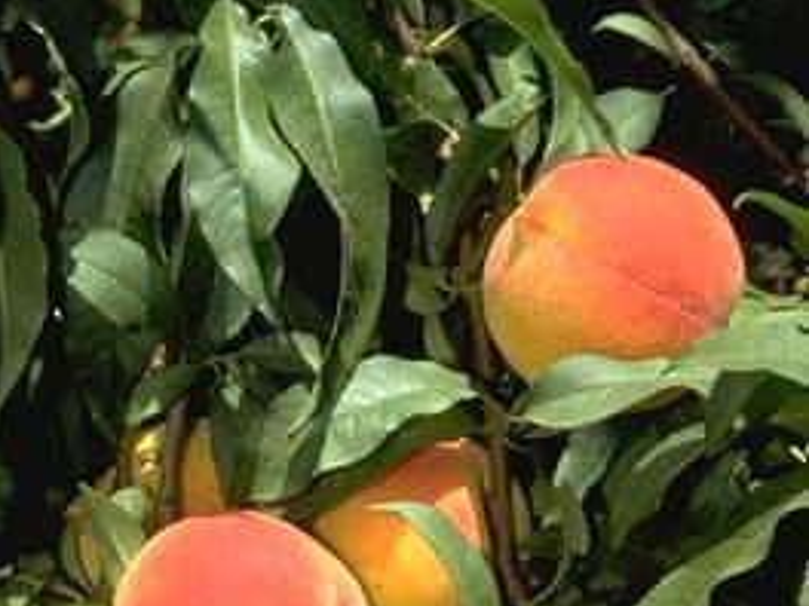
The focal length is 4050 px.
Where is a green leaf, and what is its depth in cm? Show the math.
Pixel: (338, 172)
Edges: (295, 10), (347, 374)
Size in pixels = √((347 − 295)² + (374 − 10)²) = 368 px
True size ≈ 10.2 cm
Depth = focal length × true size / size in pixels = 4050 × 10.2 / 368 = 112.3 cm
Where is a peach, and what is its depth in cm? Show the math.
Pixel: (611, 264)
Edges: (485, 301), (730, 231)
Size in pixels = √((730 − 485)² + (301 − 231)²) = 255 px
True size ≈ 7.3 cm
Depth = focal length × true size / size in pixels = 4050 × 7.3 / 255 = 115.9 cm
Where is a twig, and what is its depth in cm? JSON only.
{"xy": [494, 445], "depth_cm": 118.6}
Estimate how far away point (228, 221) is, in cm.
111.8
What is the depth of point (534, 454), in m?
1.202
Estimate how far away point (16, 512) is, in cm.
136.0
